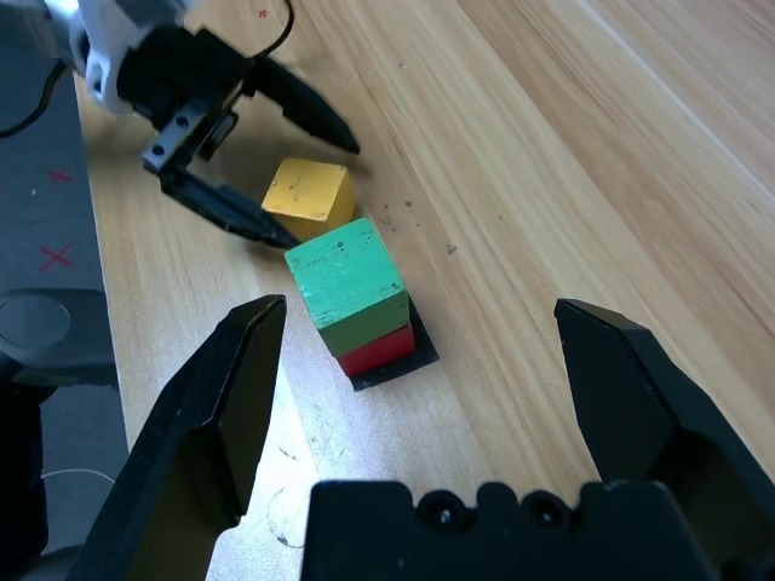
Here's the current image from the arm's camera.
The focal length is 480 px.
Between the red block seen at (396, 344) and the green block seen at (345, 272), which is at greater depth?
The red block is the farther one.
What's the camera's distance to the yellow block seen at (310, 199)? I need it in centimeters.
Approximately 27.2 cm.
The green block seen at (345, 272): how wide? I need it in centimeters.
About 4.1 cm across.
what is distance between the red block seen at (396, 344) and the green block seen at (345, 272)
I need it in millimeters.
56 mm
